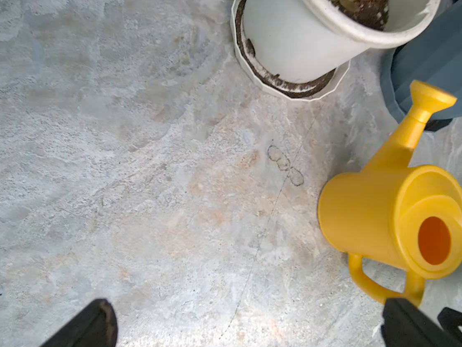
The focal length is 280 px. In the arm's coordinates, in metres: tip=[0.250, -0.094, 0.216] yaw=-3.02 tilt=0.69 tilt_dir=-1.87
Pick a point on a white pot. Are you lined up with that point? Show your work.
White pot: pixel (302, 36)
Where the gripper would land if lowered straight down: (184, 235)
Gap right in the image ≈ 0.086 m
Gap up in the image ≈ 0.170 m
Image right, in the arm's axes = (cos(yaw), sin(yaw)) = (cos(-3.02), sin(-3.02)) = (-0.993, -0.121)
Image up, in the arm's axes = (-sin(yaw), cos(yaw)) = (0.121, -0.993)
Move = gap right × image right + gap up × image up = 0.086 × (-0.993, -0.121) + 0.170 × (0.121, -0.993) = (-0.065, -0.179) m
Goal = tip + move = (0.250, -0.094) + (-0.065, -0.179) = (0.185, -0.273) m
Distance to move = √((-0.065)² + (-0.179)²) = 0.190 m
Lined up (within 0.02 m)? 0.190 ≥ 0.02, so no
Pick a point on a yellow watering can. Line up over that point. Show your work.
Yellow watering can: pixel (393, 212)
Where the gripper would land if lowered straight down: (184, 235)
Gap right in the image ≈ 0.162 m
Gap up in the image ≈ 0.025 m
Image right, in the arm's axes = (cos(yaw), sin(yaw)) = (cos(-3.02), sin(-3.02)) = (-0.993, -0.121)
Image up, in the arm's axes = (-sin(yaw), cos(yaw)) = (0.121, -0.993)
Move = gap right × image right + gap up × image up = 0.162 × (-0.993, -0.121) + 0.025 × (0.121, -0.993) = (-0.158, -0.044) m
Goal = tip + move = (0.250, -0.094) + (-0.158, -0.044) = (0.092, -0.138) m
Distance to move = √((-0.158)² + (-0.044)²) = 0.164 m
Lined up before the move (within 0.02 m)? 0.164 ≥ 0.02, so no
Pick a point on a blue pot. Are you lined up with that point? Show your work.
Blue pot: pixel (438, 58)
Where the gripper would land if lowered straight down: (184, 235)
Gap right in the image ≈ 0.271 m
Gap up in the image ≈ 0.185 m
Image right, in the arm's axes = (cos(yaw), sin(yaw)) = (cos(-3.02), sin(-3.02)) = (-0.993, -0.121)
Image up, in the arm's axes = (-sin(yaw), cos(yaw)) = (0.121, -0.993)
Move = gap right × image right + gap up × image up = 0.271 × (-0.993, -0.121) + 0.185 × (0.121, -0.993) = (-0.247, -0.216) m
Goal = tip + move = (0.250, -0.094) + (-0.247, -0.216) = (0.003, -0.310) m
Distance to move = √((-0.247)² + (-0.216)²) = 0.328 m
Lined up (within 0.02 m)? 0.328 ≥ 0.02, so no
